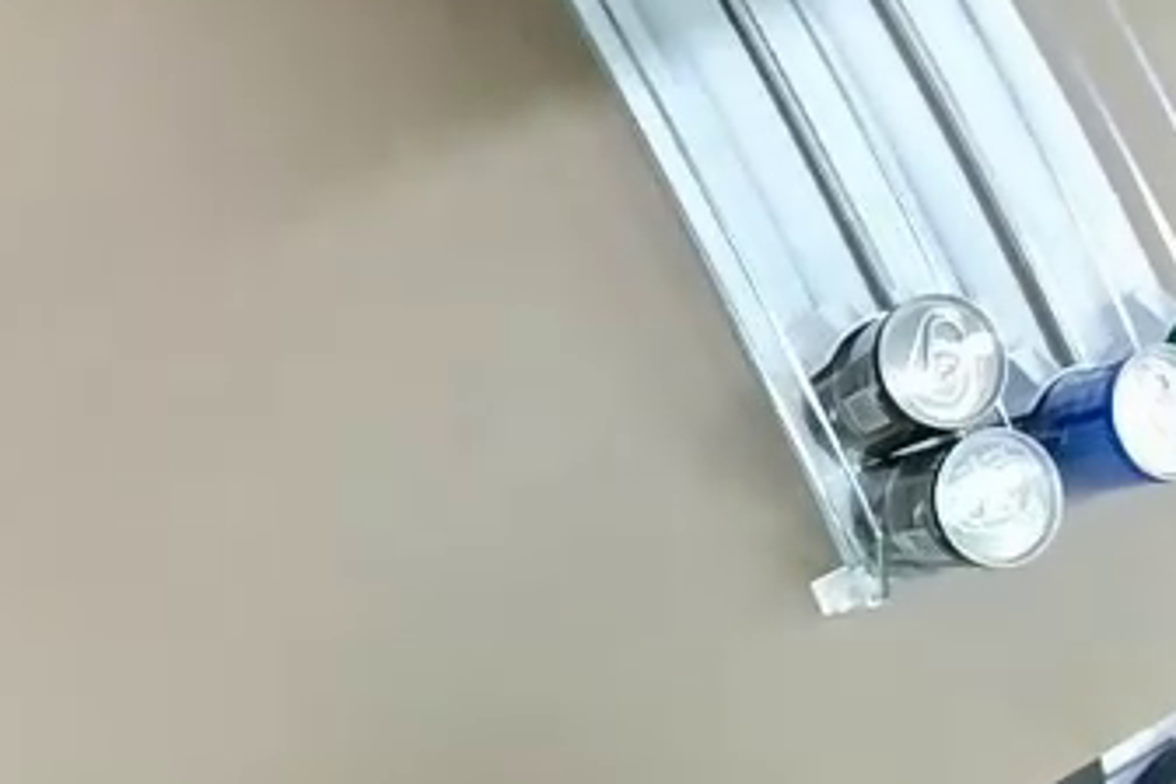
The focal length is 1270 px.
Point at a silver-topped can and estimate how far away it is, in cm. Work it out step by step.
Position in the image: (918, 372)
Endpoints: (883, 317), (941, 432)
Apparent size = √((941 - 883)² + (432 - 317)²) = 129 px
Physical size ≈ 4.8 cm
Depth = focal length · physical size / apparent size = 1270 · 4.8 / 129 = 47.3 cm
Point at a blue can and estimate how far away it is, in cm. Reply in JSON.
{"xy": [1139, 421], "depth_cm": 44.0}
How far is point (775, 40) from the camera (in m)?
0.57
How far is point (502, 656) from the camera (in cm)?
56.7
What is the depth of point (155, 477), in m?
0.56
